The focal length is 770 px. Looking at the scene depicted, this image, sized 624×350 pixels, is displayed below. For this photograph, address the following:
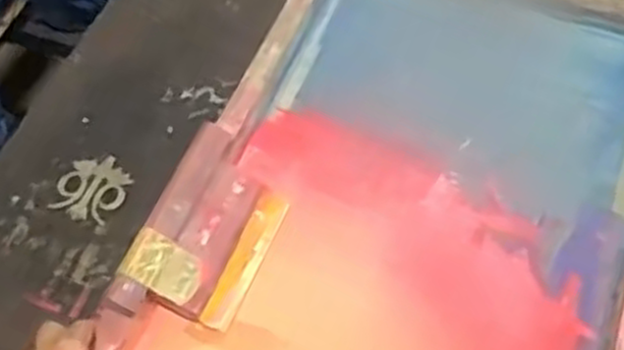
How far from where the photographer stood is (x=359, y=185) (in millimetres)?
802

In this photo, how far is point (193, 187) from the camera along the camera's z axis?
72.6 centimetres

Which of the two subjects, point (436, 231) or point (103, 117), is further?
point (103, 117)

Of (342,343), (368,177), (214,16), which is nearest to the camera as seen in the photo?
(342,343)

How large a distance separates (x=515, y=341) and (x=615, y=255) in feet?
0.431

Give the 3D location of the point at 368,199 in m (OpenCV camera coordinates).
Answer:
(0.058, 0.025, 0.790)

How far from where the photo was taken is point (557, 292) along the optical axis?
2.332 feet

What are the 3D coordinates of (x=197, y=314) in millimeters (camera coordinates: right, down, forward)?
(-104, 126, 694)

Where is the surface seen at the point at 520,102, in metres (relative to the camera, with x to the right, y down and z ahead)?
(0.229, -0.080, 0.845)

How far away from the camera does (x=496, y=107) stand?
85.0 centimetres

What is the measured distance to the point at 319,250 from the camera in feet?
2.488

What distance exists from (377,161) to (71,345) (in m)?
0.369

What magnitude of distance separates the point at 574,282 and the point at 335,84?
13.52 inches

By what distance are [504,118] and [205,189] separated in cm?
33.7

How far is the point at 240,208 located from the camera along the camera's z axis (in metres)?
0.745

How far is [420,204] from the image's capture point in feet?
2.577

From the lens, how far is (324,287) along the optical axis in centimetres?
74.5

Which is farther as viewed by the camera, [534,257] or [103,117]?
[103,117]

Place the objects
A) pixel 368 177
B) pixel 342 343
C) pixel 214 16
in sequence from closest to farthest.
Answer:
pixel 342 343
pixel 368 177
pixel 214 16

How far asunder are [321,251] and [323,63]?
0.251m

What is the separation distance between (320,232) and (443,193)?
0.441ft

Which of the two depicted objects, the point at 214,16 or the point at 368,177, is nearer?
the point at 368,177

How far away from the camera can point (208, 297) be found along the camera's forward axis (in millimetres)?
704
